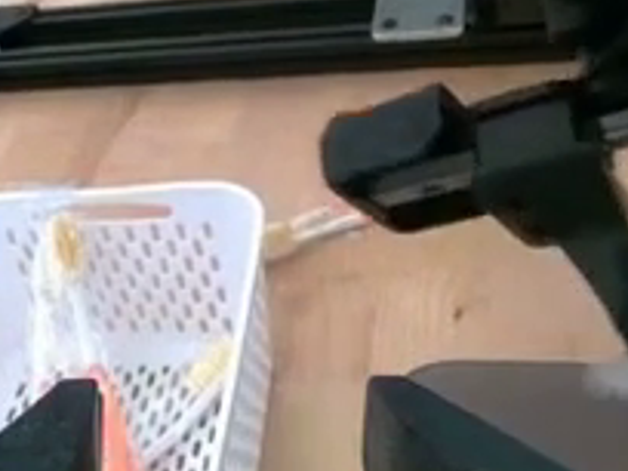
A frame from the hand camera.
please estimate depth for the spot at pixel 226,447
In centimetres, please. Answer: 31.0
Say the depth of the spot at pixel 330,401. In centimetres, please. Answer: 41.3
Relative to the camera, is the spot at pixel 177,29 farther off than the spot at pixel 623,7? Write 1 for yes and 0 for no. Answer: 1
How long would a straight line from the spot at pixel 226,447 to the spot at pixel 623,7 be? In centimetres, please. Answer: 16.9
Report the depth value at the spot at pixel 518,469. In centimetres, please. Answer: 8.6
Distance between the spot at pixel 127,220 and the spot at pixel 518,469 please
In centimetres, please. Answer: 33.0
